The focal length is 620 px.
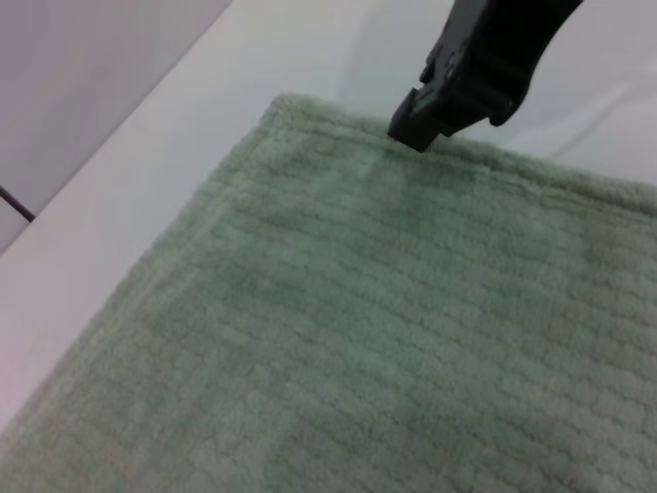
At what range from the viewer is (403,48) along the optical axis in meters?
0.343

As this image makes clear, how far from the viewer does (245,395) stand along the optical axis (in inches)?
9.92

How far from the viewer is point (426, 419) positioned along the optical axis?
0.751 ft

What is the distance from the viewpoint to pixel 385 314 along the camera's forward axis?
25.6cm

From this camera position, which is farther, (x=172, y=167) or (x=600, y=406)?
(x=172, y=167)

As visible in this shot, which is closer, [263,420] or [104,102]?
[263,420]

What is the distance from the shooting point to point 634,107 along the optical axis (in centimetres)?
28.1

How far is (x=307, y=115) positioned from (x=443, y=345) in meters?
0.144

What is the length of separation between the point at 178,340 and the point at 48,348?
72 mm

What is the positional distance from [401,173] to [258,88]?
115 millimetres

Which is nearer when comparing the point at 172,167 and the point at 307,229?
the point at 307,229

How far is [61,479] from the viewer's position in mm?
254

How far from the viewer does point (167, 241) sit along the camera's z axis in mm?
308

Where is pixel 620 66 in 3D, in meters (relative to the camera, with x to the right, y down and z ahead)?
(0.140, -0.086, 0.295)

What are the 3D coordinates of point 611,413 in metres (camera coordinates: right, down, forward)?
(0.098, 0.056, 0.214)

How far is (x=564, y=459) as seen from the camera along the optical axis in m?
0.210

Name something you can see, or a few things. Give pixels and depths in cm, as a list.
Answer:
- towel (358, 340): 25.3 cm

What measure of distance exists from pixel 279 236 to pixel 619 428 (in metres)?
0.158
